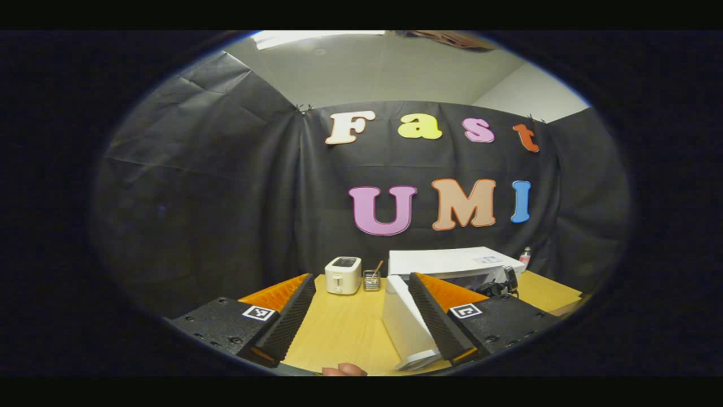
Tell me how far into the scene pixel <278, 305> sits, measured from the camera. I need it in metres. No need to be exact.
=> 0.09 m
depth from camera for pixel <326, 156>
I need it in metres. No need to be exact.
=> 0.90 m
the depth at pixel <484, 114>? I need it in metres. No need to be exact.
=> 0.81 m
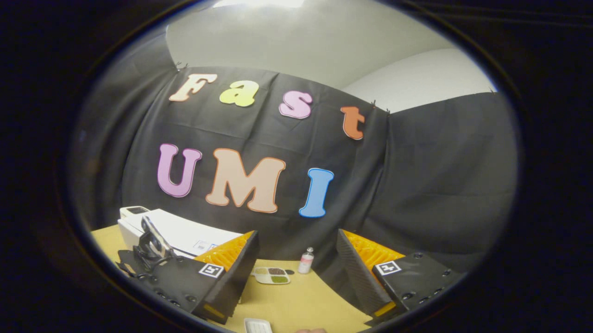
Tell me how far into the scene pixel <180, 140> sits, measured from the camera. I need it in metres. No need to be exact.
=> 0.62 m
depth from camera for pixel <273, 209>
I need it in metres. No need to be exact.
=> 0.75 m
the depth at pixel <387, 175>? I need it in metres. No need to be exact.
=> 0.88 m
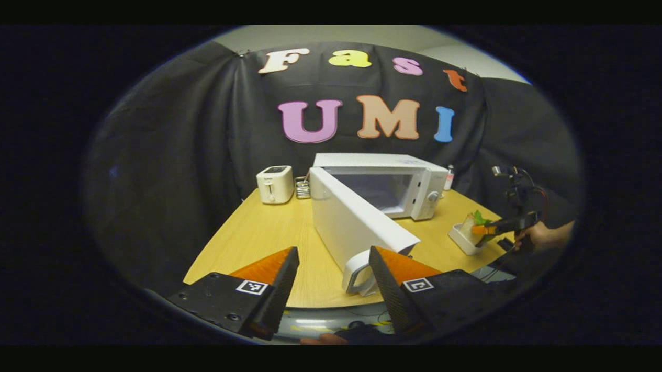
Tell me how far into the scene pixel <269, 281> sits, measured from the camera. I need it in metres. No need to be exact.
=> 0.08 m
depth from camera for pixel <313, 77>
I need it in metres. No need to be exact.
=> 0.68 m
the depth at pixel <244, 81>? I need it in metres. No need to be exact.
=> 0.64 m
